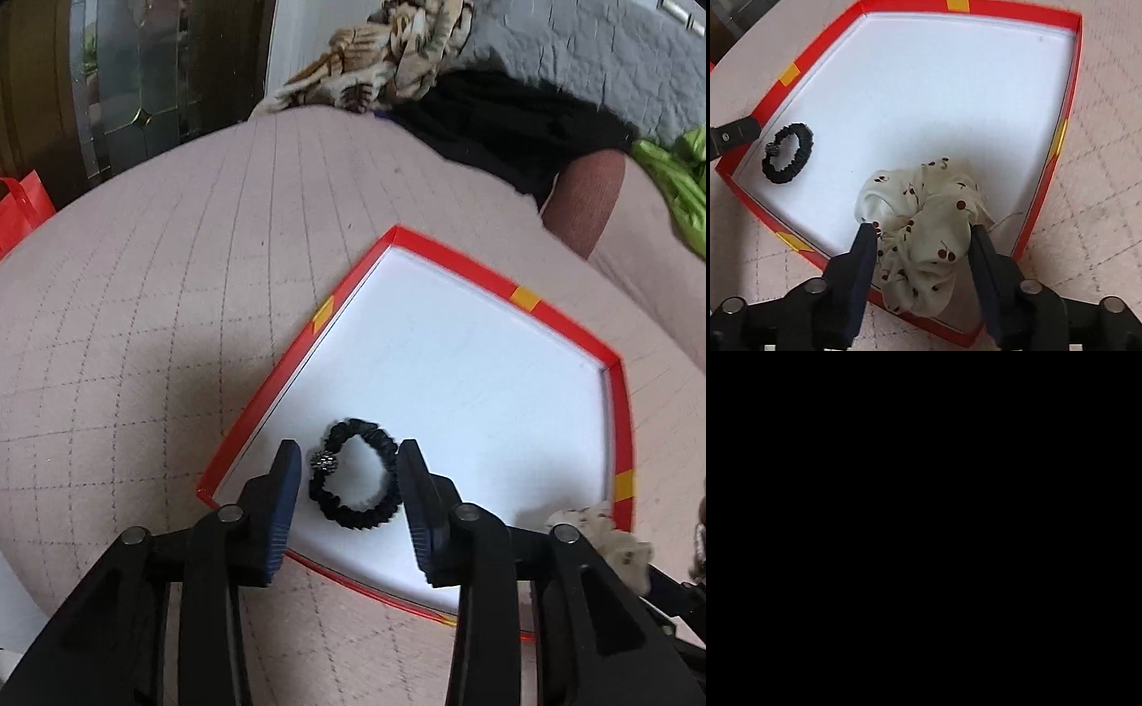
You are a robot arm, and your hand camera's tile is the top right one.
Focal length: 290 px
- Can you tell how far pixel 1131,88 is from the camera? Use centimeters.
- It's 17.8 centimeters away.
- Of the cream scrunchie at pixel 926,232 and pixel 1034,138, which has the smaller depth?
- That would be the cream scrunchie at pixel 926,232.
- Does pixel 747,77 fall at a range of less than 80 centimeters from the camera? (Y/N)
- Y.
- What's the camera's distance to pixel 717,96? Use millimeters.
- Depth: 362 millimeters.
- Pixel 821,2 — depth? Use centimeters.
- The depth is 40.0 centimeters.
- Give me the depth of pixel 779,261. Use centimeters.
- Around 18.4 centimeters.
